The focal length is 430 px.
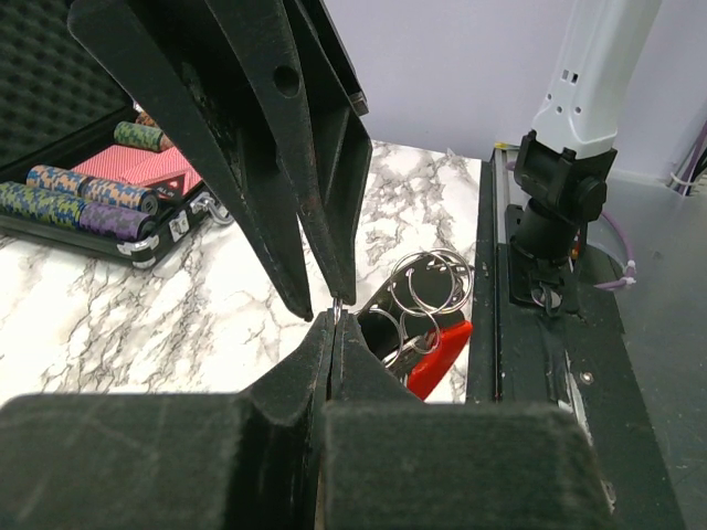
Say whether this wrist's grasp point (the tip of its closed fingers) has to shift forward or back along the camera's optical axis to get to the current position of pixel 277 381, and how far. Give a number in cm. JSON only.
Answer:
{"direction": "back", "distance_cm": 6.1}

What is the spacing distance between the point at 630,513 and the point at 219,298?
0.375 metres

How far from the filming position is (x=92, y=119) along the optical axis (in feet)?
1.983

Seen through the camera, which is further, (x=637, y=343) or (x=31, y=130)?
(x=31, y=130)

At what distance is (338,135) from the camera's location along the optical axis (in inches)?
6.63

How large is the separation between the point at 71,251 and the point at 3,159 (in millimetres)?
158

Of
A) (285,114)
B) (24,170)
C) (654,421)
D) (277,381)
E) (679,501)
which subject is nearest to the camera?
(277,381)

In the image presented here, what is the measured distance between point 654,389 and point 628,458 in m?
0.088

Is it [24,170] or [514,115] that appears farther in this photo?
[514,115]

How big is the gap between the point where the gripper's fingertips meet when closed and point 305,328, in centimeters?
25.9

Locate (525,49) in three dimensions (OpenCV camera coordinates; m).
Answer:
(0.257, -0.337, 0.654)

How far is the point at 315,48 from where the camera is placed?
0.147 m

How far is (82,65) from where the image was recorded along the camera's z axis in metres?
0.596

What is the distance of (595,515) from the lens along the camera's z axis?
0.094 feet

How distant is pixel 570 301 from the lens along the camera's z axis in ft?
1.494

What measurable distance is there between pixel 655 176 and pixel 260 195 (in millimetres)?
771

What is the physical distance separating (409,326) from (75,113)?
2.079ft

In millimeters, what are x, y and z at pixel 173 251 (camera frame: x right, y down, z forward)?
(-199, -21, 470)

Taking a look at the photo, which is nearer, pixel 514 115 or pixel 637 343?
pixel 637 343

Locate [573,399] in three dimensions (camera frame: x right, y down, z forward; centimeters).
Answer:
(18.5, 11.0, 36.6)

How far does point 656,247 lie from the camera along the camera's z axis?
0.556 metres

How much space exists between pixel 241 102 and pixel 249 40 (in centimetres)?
4.0

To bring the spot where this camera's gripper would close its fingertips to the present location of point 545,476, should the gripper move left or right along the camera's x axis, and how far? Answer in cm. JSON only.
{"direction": "right", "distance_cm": 2.0}

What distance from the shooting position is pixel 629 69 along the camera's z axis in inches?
14.06

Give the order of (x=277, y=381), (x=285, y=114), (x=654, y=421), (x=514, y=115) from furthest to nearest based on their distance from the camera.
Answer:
(x=514, y=115), (x=654, y=421), (x=285, y=114), (x=277, y=381)

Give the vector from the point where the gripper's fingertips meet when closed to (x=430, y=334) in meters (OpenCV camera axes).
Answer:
(0.032, 0.004, 0.004)

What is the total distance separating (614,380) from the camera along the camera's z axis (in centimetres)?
38.5
